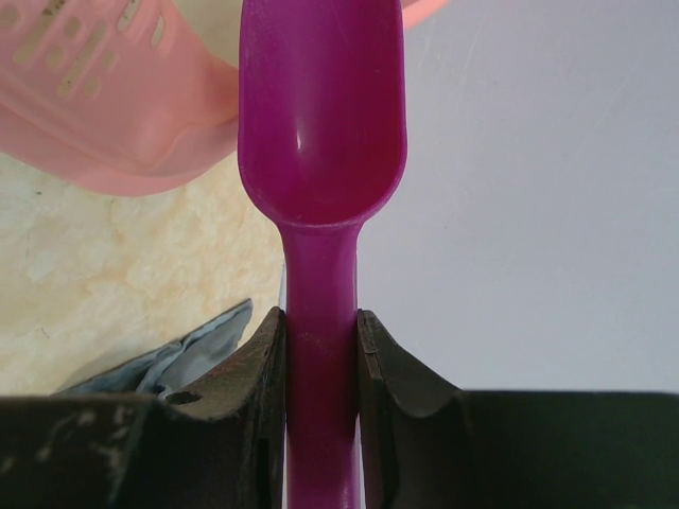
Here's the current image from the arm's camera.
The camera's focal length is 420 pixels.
Prompt: Guess how far point (85, 385) is from the lens. Report lengths in centimeters. Roughly is fine.
Response: 33 centimeters

Prompt: Is point (79, 146) out past 30 centimeters from the camera? (Y/N)
Response: N

Prompt: distance camera the magenta plastic scoop seen at (320, 127)
Report lengths in centimeters. Roughly is fine.
Response: 14 centimeters

Prompt: Where along the depth axis is point (163, 299), counting from the camera, in centimeters? Roughly is fine.
Response: 36 centimeters

Prompt: Tell me the distance from the camera to point (571, 291). Report lengths in centimeters. Roughly is fine.
Response: 36 centimeters

